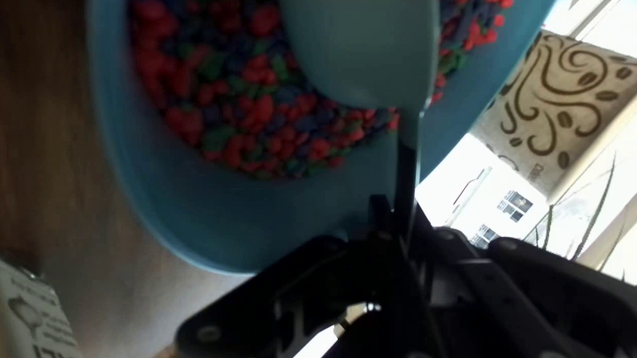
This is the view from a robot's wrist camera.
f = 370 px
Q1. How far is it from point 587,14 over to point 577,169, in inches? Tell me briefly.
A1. Point 587,14 and point 577,169 are 48.3in apart.

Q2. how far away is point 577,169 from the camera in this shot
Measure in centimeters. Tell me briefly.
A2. Point 577,169 sits 17.4cm from the camera.

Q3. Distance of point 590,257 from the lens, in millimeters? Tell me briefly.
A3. Point 590,257 has a depth from the camera of 868mm.

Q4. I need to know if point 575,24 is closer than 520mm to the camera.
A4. no

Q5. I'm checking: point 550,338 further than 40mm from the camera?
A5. yes

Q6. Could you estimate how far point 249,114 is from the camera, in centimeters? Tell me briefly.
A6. From the viewpoint of this photo, point 249,114 is 12.3cm away.

